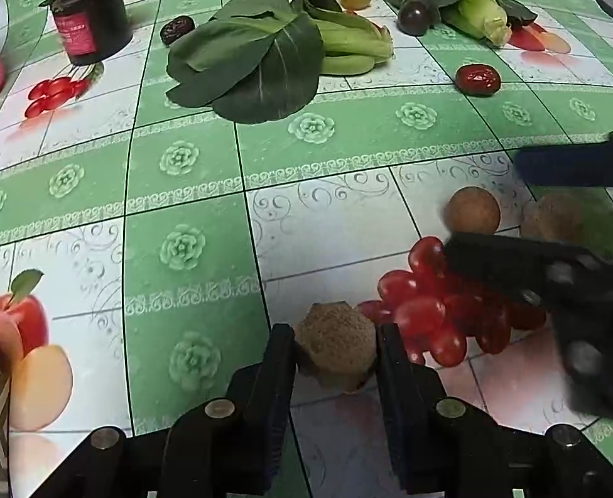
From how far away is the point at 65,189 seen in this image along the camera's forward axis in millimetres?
177

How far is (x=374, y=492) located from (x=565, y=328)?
0.268 ft

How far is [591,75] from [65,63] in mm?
443

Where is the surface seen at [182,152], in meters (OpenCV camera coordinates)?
(-0.064, -0.048, 0.186)

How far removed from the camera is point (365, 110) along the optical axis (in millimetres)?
199

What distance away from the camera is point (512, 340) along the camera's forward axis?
0.134 m

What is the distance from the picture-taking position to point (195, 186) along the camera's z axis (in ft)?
0.573

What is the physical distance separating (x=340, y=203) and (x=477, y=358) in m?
0.087

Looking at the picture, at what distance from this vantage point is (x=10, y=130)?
208 millimetres

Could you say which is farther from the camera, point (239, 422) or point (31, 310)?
point (31, 310)

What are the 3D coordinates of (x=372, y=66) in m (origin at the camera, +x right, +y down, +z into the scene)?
(0.038, -0.109, 0.212)

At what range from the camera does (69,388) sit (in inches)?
5.03

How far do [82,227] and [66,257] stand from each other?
1.7 centimetres

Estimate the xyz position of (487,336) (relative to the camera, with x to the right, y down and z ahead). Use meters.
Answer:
(0.070, 0.035, 0.136)

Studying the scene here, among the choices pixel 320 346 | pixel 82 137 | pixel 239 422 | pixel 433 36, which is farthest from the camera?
pixel 433 36

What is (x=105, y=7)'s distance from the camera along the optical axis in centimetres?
21.3

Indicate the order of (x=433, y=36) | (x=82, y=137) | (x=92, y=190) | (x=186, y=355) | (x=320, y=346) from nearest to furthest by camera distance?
(x=320, y=346) < (x=186, y=355) < (x=92, y=190) < (x=82, y=137) < (x=433, y=36)

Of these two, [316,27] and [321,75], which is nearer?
[316,27]

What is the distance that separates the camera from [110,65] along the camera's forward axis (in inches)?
9.33

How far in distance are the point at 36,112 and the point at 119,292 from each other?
17.7 centimetres

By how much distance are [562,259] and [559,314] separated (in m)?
0.015

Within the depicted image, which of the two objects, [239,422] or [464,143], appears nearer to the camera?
[239,422]

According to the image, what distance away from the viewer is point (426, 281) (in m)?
0.149
